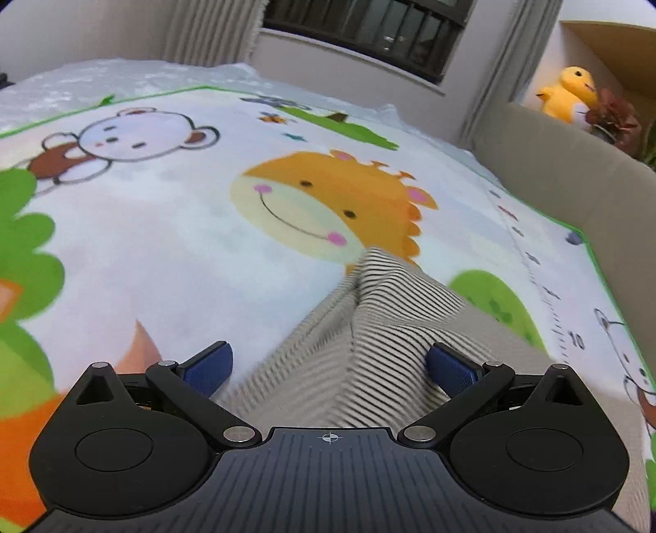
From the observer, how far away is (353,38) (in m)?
1.67

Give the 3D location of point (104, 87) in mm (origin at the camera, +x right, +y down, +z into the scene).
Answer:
(-529, -431, 471)

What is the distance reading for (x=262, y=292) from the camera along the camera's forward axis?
0.19 metres

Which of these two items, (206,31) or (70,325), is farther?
(206,31)

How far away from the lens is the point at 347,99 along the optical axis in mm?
1822

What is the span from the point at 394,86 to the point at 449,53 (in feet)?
1.66

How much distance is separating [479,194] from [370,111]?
0.61 meters

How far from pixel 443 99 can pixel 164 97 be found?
1890mm

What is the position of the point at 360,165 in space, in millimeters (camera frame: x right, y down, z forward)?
(44, -152, 422)

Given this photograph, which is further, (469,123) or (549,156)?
(469,123)

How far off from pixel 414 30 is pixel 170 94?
6.394 ft

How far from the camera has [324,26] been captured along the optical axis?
1.61 metres

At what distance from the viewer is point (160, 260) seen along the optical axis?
18.1 centimetres

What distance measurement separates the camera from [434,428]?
0.06 metres

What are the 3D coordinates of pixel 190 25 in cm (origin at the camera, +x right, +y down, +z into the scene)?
(-92.1, -161.5, 136.9)

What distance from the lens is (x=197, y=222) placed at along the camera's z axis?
0.22 m

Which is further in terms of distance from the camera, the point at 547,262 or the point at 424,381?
the point at 547,262

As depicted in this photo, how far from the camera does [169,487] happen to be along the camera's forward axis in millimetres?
41

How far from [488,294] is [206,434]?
300 mm

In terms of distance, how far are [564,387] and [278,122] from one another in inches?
22.09

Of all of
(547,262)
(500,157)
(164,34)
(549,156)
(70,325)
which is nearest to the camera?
(70,325)

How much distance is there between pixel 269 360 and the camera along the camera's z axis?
15.2 cm

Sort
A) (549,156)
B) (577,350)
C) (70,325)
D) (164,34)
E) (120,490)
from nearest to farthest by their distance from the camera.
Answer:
(120,490), (70,325), (577,350), (549,156), (164,34)
